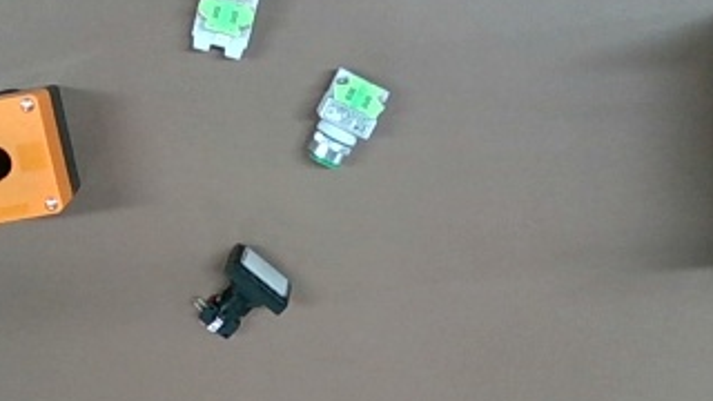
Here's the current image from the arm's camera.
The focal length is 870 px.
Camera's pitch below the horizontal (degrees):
75°
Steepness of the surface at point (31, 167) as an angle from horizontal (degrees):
2°
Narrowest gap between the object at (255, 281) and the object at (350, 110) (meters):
0.076 m
